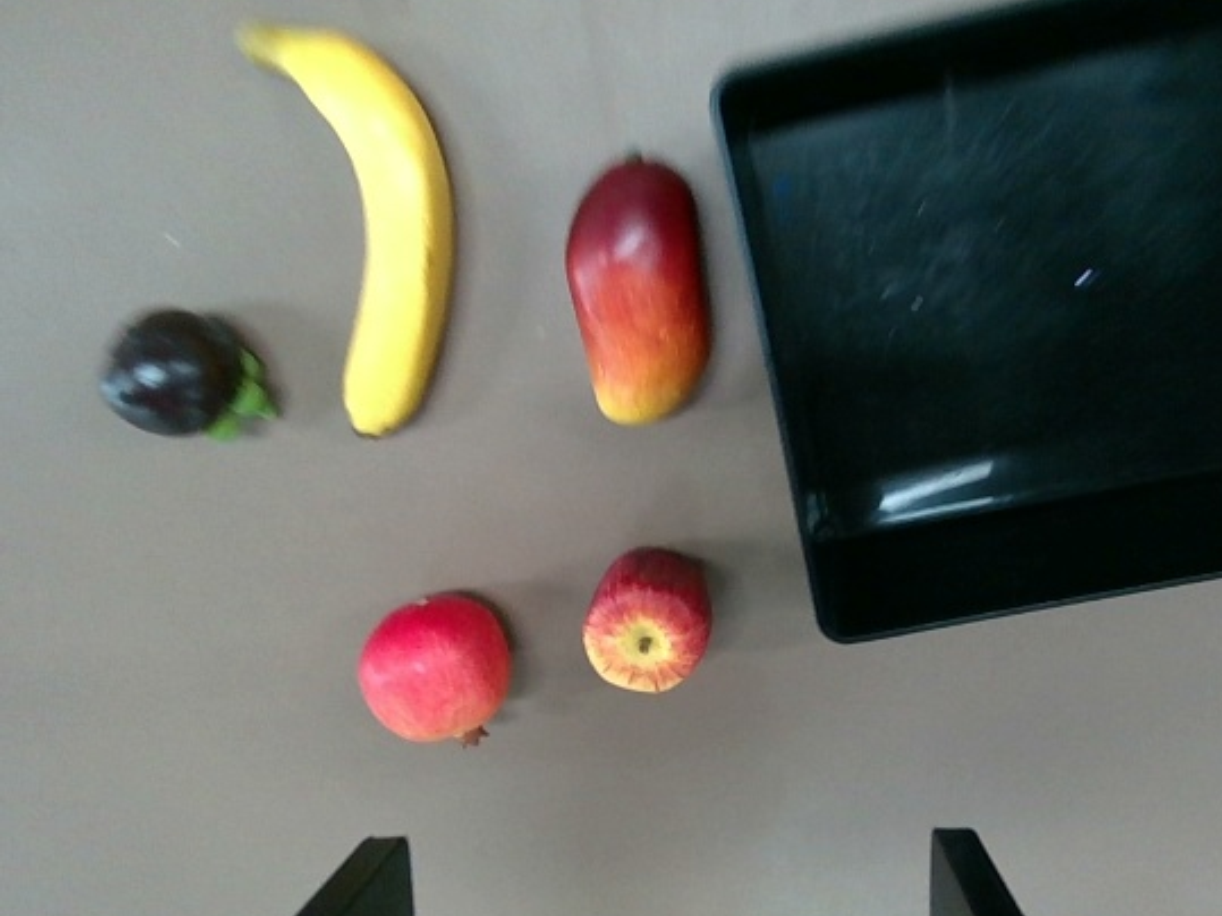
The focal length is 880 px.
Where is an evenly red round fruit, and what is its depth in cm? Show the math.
Pixel: (436, 658)
Edges: (359, 668), (508, 668)
Size in pixels = 508 - 359 = 149 px
Real size: about 7.7 cm
Depth = focal length * real size / size in pixels = 880 * 7.7 / 149 = 45.5 cm
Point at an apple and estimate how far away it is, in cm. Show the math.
Pixel: (647, 622)
Edges: (627, 689), (673, 551)
Size in pixels = sqrt((673 - 627)^2 + (689 - 551)^2) = 145 px
Real size: about 7.6 cm
Depth = focal length * real size / size in pixels = 880 * 7.6 / 145 = 46.1 cm
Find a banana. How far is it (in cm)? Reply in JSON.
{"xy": [366, 100], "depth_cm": 38.5}
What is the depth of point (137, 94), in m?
0.415
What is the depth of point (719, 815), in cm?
55.3
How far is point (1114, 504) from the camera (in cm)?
44.8
